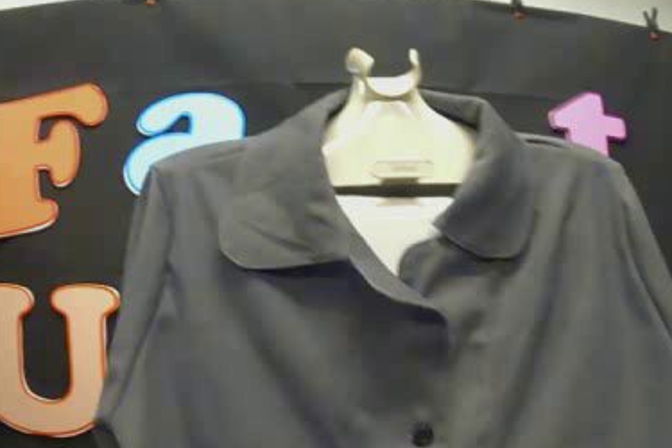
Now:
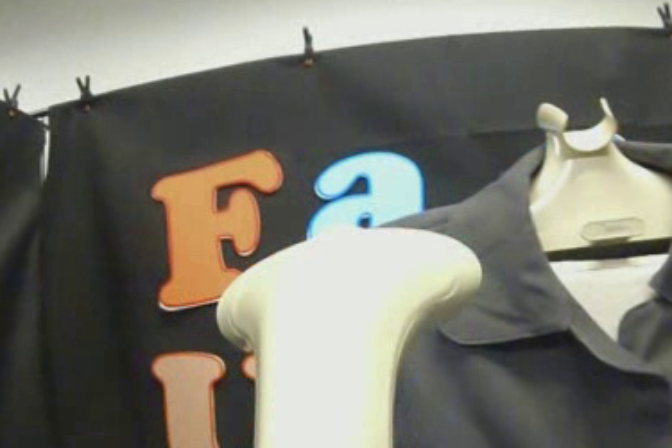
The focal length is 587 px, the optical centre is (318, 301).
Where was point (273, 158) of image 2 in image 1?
[100, 92]
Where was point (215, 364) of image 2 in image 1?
[24, 296]
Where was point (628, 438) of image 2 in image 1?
[404, 370]
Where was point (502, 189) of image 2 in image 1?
[299, 123]
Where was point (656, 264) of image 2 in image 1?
[442, 205]
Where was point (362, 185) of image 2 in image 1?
[184, 123]
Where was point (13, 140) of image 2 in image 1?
out of view
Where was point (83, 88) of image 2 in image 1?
out of view
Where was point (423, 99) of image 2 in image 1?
[257, 46]
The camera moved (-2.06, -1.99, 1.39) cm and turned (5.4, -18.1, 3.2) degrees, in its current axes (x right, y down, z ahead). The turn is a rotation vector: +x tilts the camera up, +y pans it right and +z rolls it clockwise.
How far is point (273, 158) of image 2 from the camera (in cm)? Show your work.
Same point in image 1: (100, 92)
Lens distortion: too large to triangulate
Estimated depth ≈ 114.2 cm
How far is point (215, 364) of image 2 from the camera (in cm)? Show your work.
Same point in image 1: (24, 296)
Lens distortion: too large to triangulate
Estimated depth ≈ 106.3 cm
